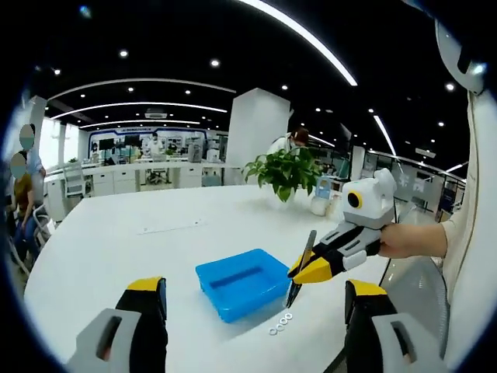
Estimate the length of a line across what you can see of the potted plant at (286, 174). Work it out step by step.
Real span ≈ 32.5 cm
Edge pixels: (258, 182), (318, 166)
Span in the image = √((318 − 258)² + (182 − 166)²) = 62 px
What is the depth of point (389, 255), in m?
0.187
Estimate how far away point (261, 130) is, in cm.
313.3
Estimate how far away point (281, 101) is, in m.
3.176
